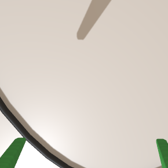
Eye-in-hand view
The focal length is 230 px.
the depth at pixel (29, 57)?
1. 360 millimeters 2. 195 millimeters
2
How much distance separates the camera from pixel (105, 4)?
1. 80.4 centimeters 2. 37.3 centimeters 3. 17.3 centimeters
3
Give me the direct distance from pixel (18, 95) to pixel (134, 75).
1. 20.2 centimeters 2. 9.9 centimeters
2
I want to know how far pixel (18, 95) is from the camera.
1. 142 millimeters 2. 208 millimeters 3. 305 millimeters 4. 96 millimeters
2
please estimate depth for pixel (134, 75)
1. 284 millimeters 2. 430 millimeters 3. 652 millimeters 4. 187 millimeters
4
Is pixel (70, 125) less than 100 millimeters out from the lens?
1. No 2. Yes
1
